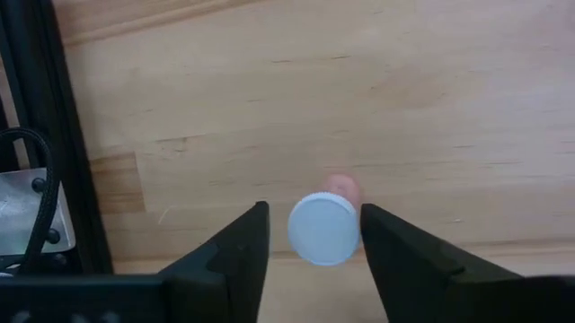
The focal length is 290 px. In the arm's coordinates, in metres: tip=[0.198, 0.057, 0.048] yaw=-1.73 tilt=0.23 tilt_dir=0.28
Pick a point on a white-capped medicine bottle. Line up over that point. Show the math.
White-capped medicine bottle: pixel (324, 228)
Where the gripper would land: (316, 214)
Gap right in the picture ≈ 0.004 m
Gap up in the picture ≈ -0.005 m
Picture right, in the arm's axes = (cos(yaw), sin(yaw)) = (cos(-1.73), sin(-1.73)) = (-0.159, -0.987)
Picture up, in the arm's axes = (-sin(yaw), cos(yaw)) = (0.987, -0.159)
Move = gap right × picture right + gap up × picture up = 0.004 × (-0.159, -0.987) + (-0.005) × (0.987, -0.159) = (-0.006, -0.003) m
Goal = tip + move = (0.198, 0.057) + (-0.006, -0.003) = (0.192, 0.054) m
Distance to move = √((-0.006)² + (-0.003)²) = 0.007 m
Already lined up (within 0.02 m)? 0.007 < 0.02, so yes
